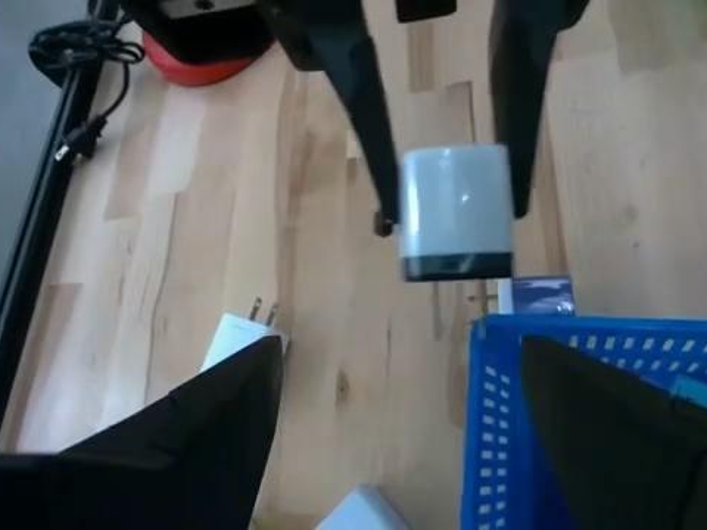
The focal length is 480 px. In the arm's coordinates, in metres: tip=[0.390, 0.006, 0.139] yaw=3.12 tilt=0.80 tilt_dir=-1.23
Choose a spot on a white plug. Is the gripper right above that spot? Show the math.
White plug: pixel (240, 330)
Spot straight below the gripper: (468, 400)
Offset right in the picture ≈ -0.131 m
Offset up in the picture ≈ 0.048 m
Picture right, in the arm's axes = (cos(yaw), sin(yaw)) = (cos(3.12), sin(3.12)) = (-1.000, 0.022)
Picture up, in the arm's axes = (-sin(yaw), cos(yaw)) = (-0.022, -1.000)
Move = offset right × picture right + offset up × picture up = -0.131 × (-1.000, 0.022) + 0.048 × (-0.022, -1.000) = (0.130, -0.051) m
Target = tip + move = (0.390, 0.006) + (0.130, -0.051) = (0.520, -0.045) m
Distance to move = √(0.130² + (-0.051)²) = 0.140 m
Lined up (within 0.02 m)? 0.140 ≥ 0.02, so no
